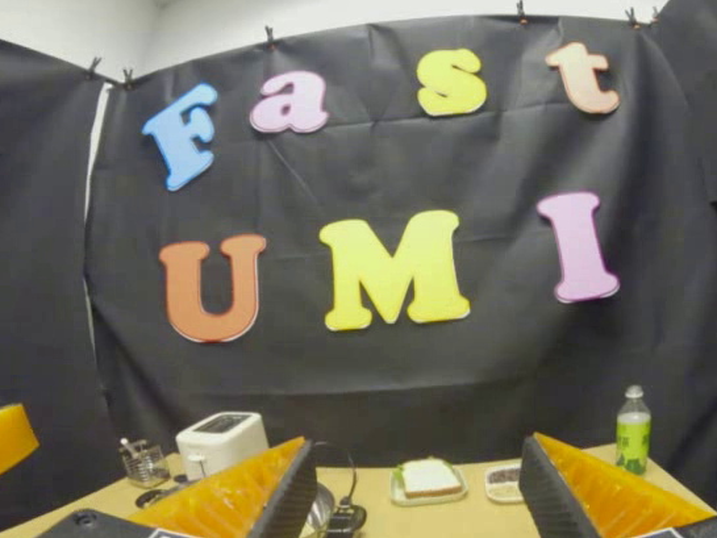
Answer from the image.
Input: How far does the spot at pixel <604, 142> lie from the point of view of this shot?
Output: 97.0 centimetres
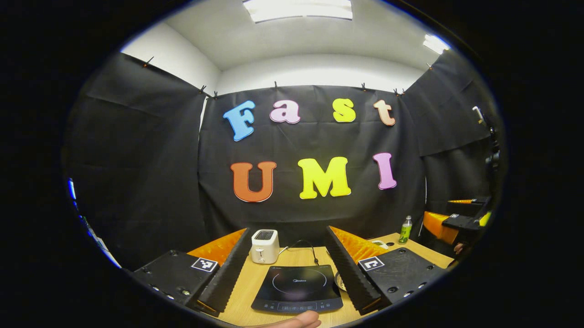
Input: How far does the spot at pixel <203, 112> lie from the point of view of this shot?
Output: 103.1 centimetres
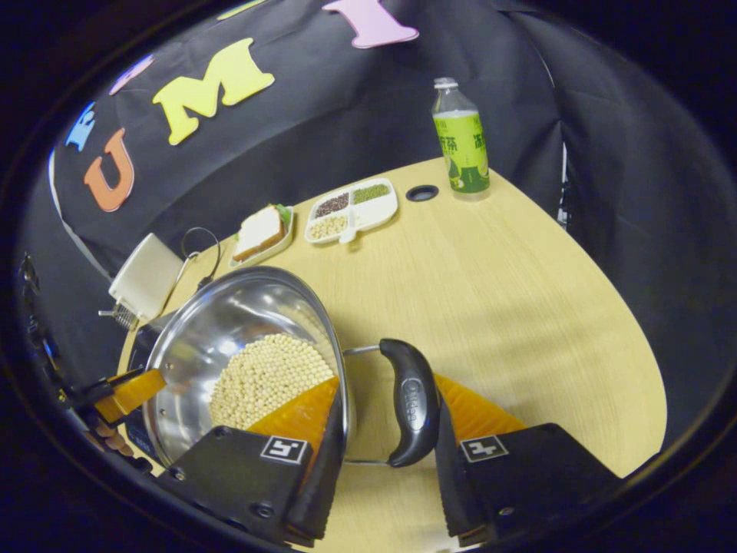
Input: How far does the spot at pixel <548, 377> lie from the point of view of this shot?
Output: 14.6 centimetres
